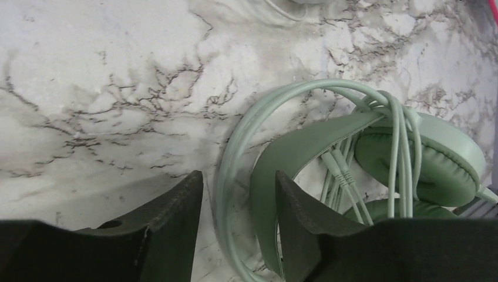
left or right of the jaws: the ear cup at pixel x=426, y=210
Right
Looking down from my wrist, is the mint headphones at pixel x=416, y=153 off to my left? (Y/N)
N
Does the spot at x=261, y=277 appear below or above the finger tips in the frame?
Below
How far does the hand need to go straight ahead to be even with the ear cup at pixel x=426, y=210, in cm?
About 1.8 centimetres
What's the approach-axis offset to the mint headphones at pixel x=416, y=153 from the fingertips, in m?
About 0.034 metres
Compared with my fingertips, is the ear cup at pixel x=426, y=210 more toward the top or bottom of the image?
Bottom
